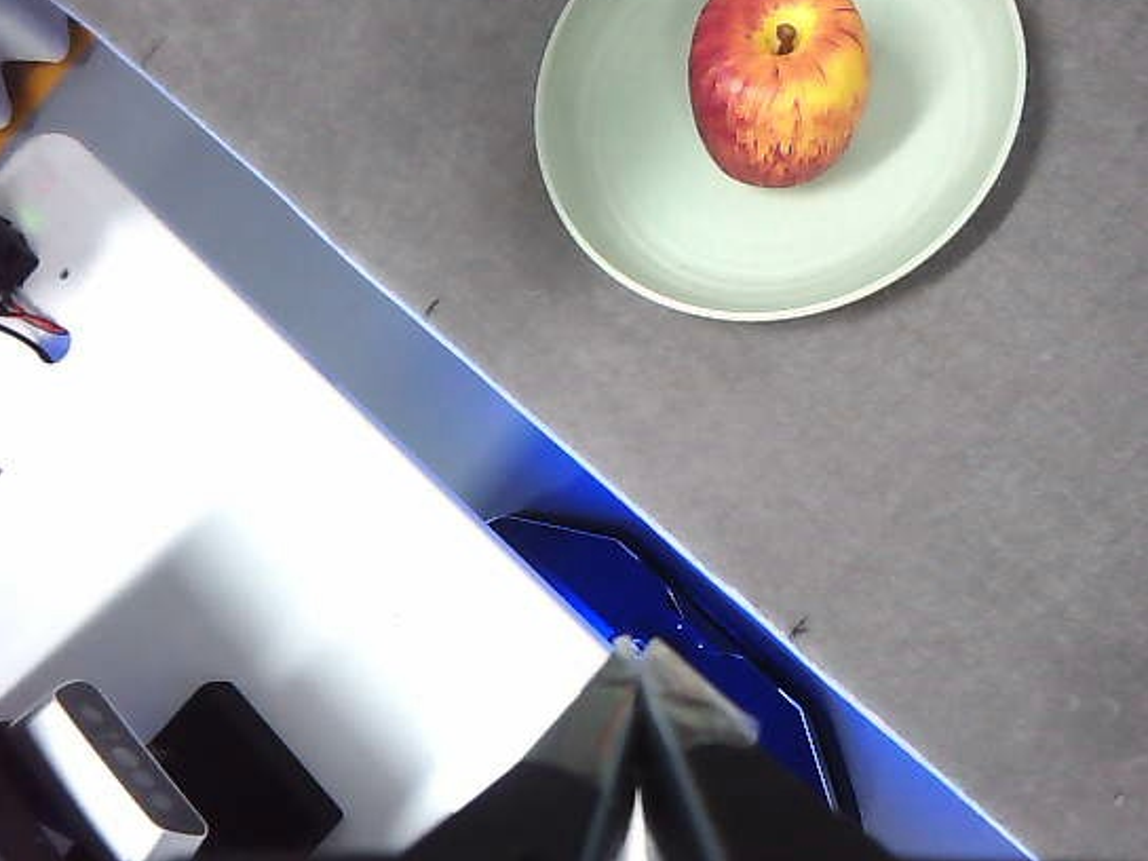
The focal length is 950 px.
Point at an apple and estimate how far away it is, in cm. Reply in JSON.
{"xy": [777, 81], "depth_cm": 34.9}
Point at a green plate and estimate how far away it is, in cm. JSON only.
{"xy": [644, 195], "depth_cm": 42.7}
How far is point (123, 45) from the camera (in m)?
0.51
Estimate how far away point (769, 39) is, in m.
0.35
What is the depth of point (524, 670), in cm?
40.0
